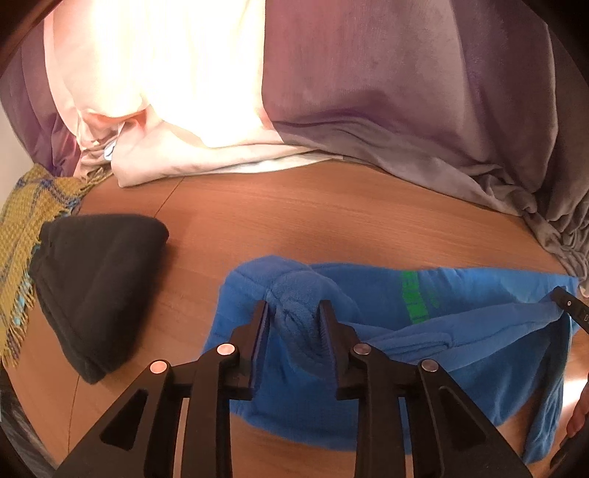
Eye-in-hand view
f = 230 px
The surface at 180,221 lies at roughly twenty-seven centimetres from the camera.
Looking through the camera, the surface at 145,149 is about thirty-one centimetres away.
The surface at 143,171 sits thirty-one centimetres from the camera.
The surface at 198,406 and the surface at 194,371 are two centimetres apart.
